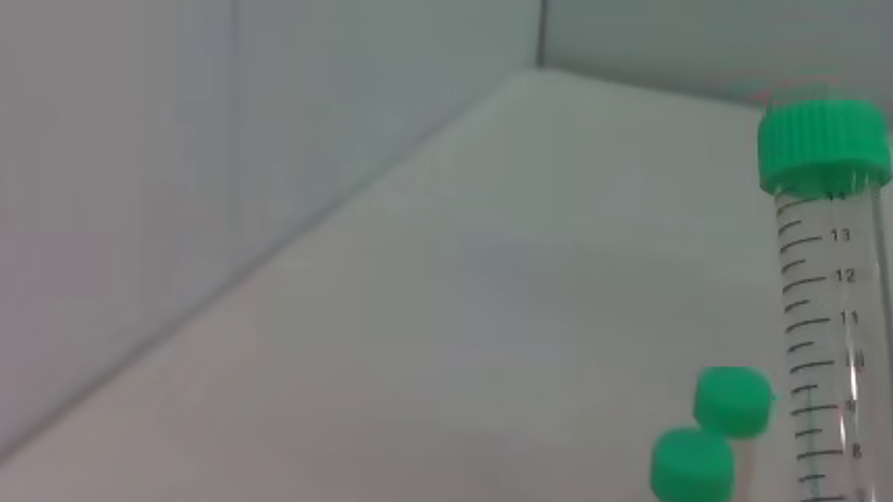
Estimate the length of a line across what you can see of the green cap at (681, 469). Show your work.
Physical size ≈ 2.0 cm
Endpoints: (652, 469), (733, 469)
Size in pixels = 733 − 652 = 81 px
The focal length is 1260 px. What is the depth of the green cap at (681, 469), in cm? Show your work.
Depth = focal length × physical size ÷ size in pixels = 1260 × 2.0 ÷ 81 = 31.1 cm
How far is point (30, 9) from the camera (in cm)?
42.6
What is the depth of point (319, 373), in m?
0.527
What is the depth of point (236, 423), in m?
0.492
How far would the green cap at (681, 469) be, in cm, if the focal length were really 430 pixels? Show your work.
Depth = focal length × physical size ÷ size in pixels = 430 × 2.0 ÷ 81 = 10.6 cm
